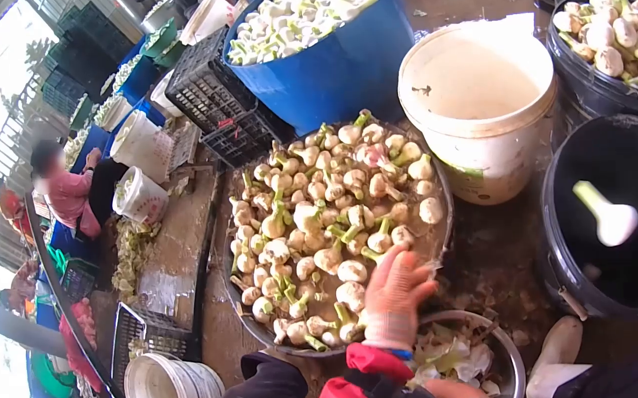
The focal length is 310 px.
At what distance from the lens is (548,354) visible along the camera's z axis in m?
0.441

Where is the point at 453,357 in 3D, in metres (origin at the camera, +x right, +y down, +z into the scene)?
(0.242, 0.312, 0.499)

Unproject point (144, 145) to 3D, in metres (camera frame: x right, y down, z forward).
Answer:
(-1.046, -0.297, 1.599)

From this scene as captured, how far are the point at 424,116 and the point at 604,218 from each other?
359 millimetres

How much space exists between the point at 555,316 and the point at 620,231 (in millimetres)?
422

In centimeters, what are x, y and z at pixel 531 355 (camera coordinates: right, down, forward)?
(44.4, 35.9, 49.8)

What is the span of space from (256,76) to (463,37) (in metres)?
0.556

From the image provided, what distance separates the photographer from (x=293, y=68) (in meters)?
0.785

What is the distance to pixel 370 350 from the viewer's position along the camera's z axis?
0.326m

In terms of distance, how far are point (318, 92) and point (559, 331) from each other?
0.924m

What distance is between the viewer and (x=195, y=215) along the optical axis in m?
1.398

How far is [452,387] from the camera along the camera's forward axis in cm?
36.4

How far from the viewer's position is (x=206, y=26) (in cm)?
124.0

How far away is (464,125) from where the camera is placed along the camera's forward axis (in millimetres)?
464

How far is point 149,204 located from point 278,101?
3.426 ft

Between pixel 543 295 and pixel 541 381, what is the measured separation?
0.233 meters

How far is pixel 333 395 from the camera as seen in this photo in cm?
31.2

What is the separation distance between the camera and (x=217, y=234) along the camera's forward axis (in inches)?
50.49
